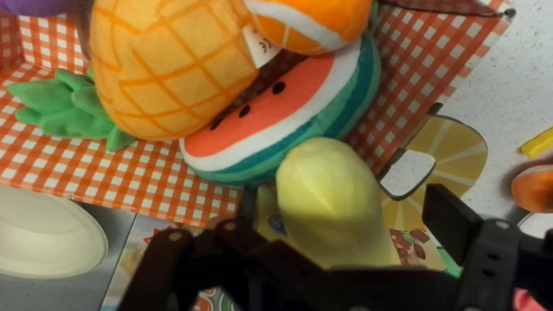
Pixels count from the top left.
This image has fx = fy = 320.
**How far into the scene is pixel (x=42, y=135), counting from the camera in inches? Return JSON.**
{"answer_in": 7.7}

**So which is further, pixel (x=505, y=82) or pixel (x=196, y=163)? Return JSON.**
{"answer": "pixel (x=505, y=82)"}

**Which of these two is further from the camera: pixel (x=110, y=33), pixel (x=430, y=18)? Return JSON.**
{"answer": "pixel (x=430, y=18)"}

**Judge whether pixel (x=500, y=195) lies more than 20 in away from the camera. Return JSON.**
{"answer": false}

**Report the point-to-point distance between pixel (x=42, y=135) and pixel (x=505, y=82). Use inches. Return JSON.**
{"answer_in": 13.3}

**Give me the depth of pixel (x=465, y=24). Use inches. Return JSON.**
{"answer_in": 5.7}

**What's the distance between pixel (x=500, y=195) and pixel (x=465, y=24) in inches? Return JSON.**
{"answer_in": 10.7}

